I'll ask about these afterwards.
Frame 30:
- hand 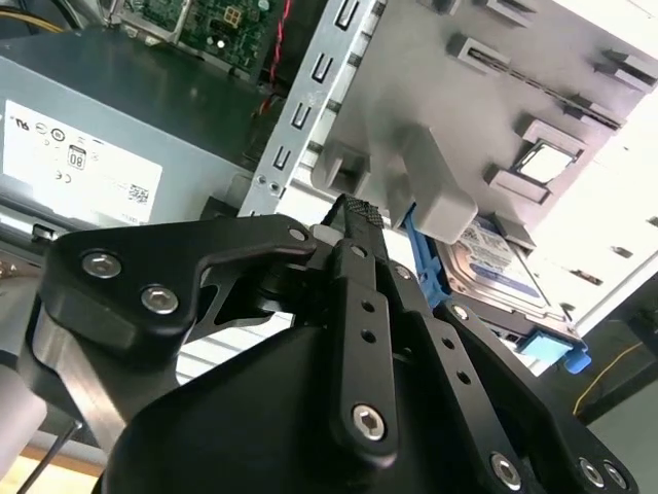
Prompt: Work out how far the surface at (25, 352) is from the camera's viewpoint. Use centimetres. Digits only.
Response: 8.1

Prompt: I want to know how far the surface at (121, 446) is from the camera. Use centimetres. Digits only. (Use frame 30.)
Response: 5.3

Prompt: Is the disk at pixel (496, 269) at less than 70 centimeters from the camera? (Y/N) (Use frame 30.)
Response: Y.

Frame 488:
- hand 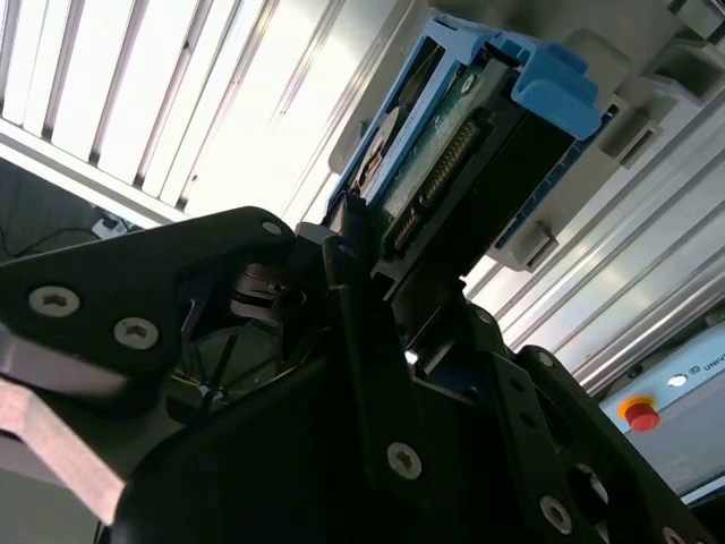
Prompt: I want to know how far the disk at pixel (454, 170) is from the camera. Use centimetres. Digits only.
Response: 11.0

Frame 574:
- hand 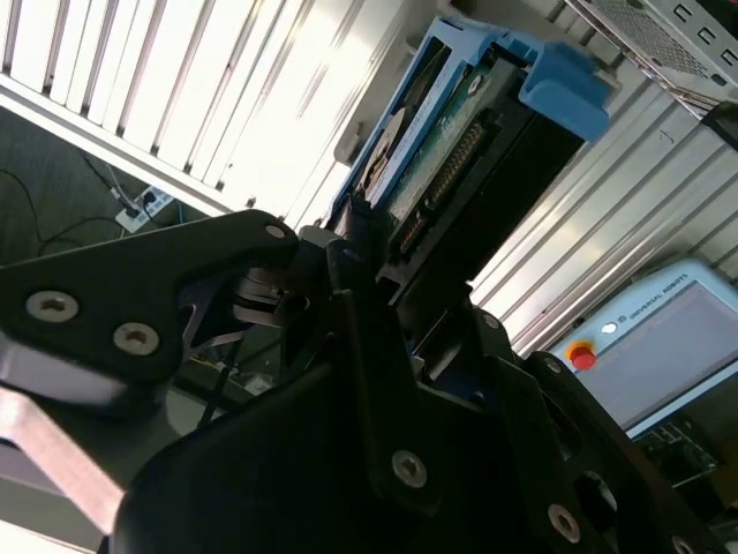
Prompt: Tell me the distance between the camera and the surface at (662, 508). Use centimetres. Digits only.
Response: 8.5

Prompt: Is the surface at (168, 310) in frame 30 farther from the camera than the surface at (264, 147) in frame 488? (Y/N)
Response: N.

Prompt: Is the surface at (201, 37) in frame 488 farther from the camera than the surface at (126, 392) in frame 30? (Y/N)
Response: Y.

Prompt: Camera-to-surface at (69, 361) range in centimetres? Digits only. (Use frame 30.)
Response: 7.2

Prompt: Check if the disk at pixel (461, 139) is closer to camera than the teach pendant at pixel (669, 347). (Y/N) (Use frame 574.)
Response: Y.

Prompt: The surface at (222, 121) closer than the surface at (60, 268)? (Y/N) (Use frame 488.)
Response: N.

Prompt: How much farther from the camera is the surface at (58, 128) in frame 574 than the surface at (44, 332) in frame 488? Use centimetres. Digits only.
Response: 44.2

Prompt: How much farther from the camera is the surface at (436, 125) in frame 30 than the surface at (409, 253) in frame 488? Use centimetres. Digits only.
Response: 22.0

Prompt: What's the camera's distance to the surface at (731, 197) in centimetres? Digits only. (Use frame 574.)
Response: 51.1

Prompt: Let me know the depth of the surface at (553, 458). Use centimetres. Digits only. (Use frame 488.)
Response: 8.1

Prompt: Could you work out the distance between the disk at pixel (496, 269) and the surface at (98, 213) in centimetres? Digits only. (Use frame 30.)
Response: 26.2

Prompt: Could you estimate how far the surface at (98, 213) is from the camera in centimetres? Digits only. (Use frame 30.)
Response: 22.5

